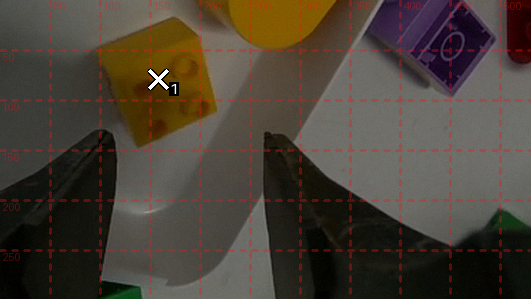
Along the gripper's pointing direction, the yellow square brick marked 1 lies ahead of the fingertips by 3 cm.
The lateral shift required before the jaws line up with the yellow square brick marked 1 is 1 cm left.
